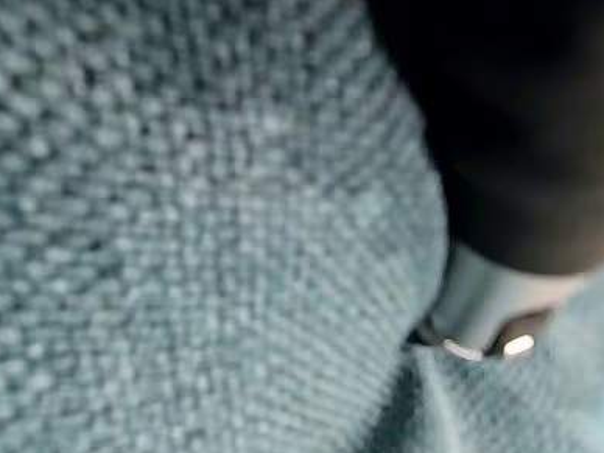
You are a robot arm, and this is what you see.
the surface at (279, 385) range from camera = 7.5 cm
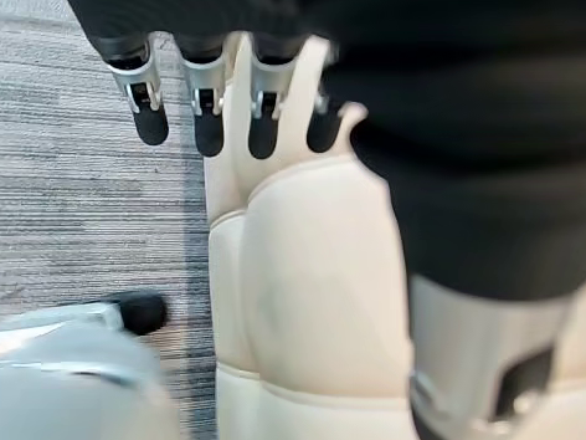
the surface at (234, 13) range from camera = 6.9 cm
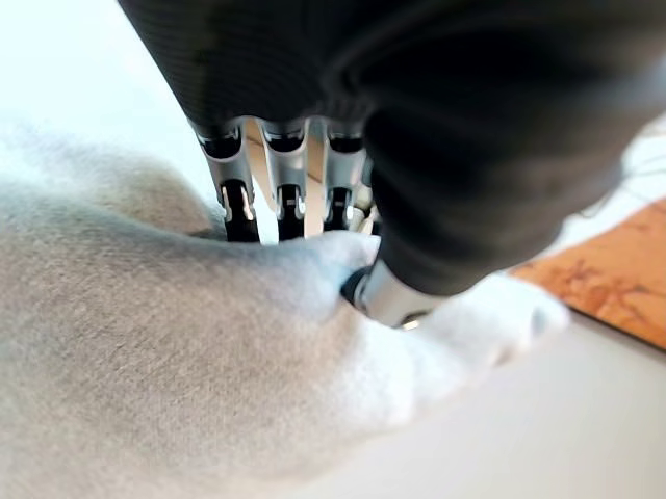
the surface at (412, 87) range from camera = 5.4 cm
